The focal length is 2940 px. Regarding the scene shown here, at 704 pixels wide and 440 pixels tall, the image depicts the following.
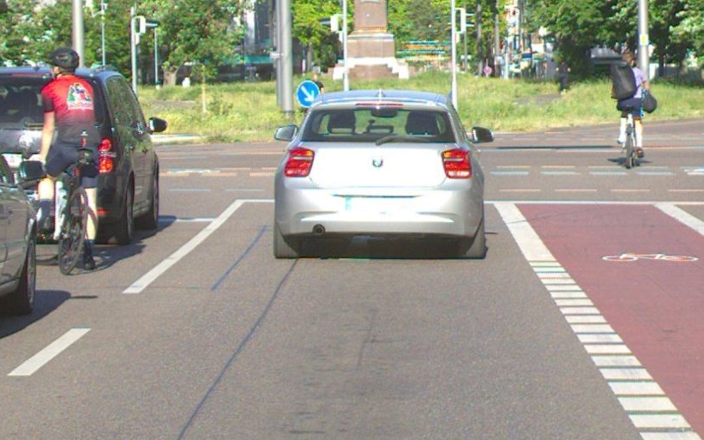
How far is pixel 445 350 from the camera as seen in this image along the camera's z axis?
16661 mm

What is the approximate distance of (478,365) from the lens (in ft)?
51.9

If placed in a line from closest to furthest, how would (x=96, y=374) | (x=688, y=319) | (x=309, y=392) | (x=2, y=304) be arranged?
(x=309, y=392) → (x=96, y=374) → (x=2, y=304) → (x=688, y=319)

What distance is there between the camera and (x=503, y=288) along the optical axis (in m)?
21.6

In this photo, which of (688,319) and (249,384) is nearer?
(249,384)

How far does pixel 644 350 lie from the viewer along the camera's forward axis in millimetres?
16594

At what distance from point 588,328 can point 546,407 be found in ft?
14.1

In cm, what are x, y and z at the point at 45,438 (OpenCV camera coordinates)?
(-131, 93, 1266)

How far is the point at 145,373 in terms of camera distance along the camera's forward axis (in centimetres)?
1540

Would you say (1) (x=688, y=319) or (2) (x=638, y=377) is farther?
(1) (x=688, y=319)

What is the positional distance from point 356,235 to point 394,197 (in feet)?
1.53

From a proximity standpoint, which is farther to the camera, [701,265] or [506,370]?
[701,265]

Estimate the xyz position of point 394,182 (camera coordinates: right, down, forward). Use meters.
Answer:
(0.34, -0.30, 23.51)

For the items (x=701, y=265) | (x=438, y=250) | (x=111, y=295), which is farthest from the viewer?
(x=438, y=250)

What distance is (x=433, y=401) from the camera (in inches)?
554

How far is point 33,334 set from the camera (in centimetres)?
1778

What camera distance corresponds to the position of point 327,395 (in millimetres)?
14494

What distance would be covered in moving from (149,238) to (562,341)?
32.3ft

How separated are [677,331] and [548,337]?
85 centimetres

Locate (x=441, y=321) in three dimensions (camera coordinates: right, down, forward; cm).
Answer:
(56, 64, 1866)

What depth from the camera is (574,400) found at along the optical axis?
14117 millimetres

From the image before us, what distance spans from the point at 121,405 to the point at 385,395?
4.18 feet

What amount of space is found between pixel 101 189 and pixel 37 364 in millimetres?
7434
